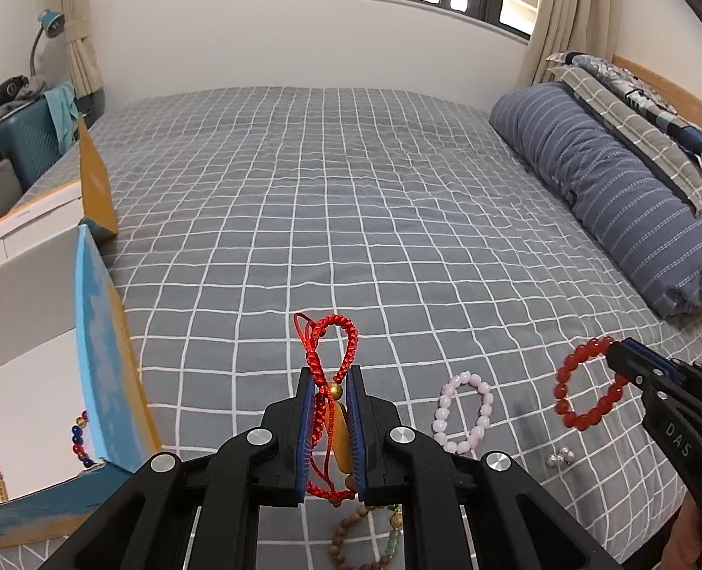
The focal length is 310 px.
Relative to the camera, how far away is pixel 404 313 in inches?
12.86

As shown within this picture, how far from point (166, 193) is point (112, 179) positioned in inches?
8.39

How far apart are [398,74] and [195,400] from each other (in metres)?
1.16

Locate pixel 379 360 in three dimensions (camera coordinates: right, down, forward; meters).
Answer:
(0.027, 0.069, 0.280)

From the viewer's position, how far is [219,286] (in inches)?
12.73

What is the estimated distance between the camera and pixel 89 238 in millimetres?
204

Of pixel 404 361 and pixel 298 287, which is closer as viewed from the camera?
pixel 404 361

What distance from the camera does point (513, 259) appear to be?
0.44m

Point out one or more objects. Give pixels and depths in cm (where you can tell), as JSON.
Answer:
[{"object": "cord bracelet", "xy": [331, 347]}, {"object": "bed", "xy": [357, 200], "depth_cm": 50.3}]

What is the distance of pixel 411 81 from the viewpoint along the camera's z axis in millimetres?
951

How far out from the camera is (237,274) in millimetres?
341

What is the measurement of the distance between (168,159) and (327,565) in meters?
0.78

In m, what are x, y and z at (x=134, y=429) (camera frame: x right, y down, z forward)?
(-0.142, 0.094, 0.152)

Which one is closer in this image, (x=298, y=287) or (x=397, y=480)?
(x=397, y=480)

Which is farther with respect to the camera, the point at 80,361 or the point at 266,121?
the point at 266,121

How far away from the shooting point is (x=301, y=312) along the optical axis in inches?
12.28

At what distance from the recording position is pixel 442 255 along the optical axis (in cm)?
41.7

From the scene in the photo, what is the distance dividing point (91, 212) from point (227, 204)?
0.796ft
